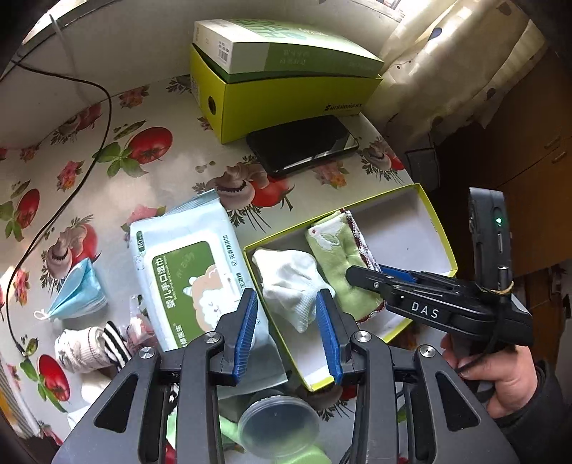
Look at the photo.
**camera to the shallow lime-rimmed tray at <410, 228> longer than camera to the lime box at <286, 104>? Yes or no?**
Yes.

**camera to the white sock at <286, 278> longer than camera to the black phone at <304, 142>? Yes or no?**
No.

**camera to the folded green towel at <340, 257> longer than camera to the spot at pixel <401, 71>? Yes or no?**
No.

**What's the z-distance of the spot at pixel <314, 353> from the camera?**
21.1 cm.

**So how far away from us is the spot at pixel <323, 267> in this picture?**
21.7 cm.

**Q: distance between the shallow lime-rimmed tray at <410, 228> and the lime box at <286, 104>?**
25.2 cm.

